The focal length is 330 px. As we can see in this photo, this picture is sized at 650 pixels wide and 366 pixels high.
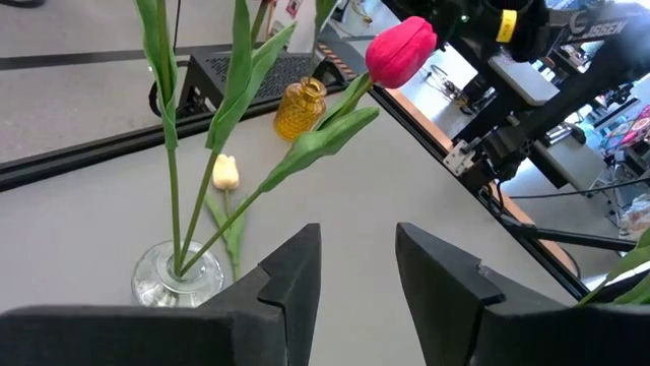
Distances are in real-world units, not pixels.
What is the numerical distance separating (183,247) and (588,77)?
69.2cm

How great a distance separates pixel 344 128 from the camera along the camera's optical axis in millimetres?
197

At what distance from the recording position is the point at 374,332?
1.397ft

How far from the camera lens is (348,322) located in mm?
417

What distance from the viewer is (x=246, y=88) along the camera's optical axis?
0.205m

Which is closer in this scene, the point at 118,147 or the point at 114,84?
the point at 118,147

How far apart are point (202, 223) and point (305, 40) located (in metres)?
2.342

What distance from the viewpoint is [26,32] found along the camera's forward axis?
4.769 feet

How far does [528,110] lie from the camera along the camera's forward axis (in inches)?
42.65

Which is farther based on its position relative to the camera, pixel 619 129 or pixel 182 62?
pixel 619 129

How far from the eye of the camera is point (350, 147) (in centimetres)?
64.0

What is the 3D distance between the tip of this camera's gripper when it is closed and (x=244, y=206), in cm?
15.7

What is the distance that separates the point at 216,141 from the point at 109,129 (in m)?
1.442

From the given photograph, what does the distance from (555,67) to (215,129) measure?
3.509m

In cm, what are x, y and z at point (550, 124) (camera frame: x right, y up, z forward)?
(43.7, 12.1, 63.9)

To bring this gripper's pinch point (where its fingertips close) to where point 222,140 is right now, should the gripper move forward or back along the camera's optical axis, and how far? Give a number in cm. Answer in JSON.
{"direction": "forward", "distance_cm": 11.3}

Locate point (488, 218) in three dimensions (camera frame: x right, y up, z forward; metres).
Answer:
(0.363, -0.072, 0.743)

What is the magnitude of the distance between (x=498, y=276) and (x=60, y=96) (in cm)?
176.3

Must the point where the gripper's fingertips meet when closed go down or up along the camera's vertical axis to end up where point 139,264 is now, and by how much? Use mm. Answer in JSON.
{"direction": "down", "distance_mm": 44}

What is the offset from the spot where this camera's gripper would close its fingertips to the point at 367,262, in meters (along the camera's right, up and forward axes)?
(0.048, -0.095, 0.380)

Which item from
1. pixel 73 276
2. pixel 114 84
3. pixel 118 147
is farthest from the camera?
pixel 114 84

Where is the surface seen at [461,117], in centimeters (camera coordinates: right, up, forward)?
(142.8, 73.2, 350.1)

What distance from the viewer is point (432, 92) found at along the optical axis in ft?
11.498

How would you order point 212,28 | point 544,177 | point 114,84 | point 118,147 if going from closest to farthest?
point 118,147
point 544,177
point 114,84
point 212,28

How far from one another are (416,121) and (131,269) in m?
0.712

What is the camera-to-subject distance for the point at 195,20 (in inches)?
85.21

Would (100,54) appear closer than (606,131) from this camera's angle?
Yes
